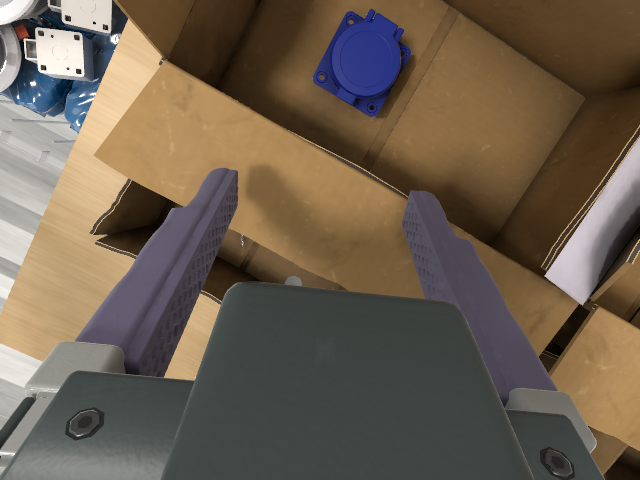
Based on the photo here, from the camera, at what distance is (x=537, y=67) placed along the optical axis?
0.294 meters

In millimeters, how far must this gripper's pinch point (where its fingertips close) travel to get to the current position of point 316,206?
30

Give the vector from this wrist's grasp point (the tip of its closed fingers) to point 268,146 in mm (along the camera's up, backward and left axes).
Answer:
(27, -21, 26)

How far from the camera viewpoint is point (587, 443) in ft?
0.236

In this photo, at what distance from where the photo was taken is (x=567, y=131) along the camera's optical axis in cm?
30.3

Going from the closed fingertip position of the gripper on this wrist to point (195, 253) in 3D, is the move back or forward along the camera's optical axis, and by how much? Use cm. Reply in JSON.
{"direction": "back", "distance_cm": 5.8}

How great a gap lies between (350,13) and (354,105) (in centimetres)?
5.7

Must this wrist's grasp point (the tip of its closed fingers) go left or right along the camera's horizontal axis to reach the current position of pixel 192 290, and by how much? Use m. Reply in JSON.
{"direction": "left", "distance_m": 0.036}

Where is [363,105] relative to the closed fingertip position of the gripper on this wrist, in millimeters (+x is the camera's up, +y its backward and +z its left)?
(73, -100, -28)

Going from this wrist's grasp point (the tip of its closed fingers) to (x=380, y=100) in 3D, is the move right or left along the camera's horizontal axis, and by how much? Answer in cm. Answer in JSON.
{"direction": "right", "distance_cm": 4.0}

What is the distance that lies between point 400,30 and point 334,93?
0.055 metres

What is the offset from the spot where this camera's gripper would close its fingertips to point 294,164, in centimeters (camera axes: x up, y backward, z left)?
(1.9, -2.4, 1.3)

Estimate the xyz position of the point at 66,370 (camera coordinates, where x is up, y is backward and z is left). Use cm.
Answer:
(-2.3, -7.0, 4.5)

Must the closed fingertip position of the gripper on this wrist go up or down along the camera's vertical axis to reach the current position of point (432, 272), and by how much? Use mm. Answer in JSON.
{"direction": "down", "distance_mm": 28}

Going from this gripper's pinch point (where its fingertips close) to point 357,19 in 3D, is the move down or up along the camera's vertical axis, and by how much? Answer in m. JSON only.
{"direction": "up", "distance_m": 0.125}

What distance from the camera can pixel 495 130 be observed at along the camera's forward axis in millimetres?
303

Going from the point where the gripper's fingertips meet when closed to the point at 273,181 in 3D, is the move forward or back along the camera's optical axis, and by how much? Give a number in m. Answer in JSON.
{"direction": "forward", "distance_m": 0.026}

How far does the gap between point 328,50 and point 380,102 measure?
0.157 ft

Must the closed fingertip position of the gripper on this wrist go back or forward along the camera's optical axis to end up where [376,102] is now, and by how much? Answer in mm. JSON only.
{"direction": "forward", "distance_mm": 100}

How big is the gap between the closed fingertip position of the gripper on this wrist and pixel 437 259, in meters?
0.062
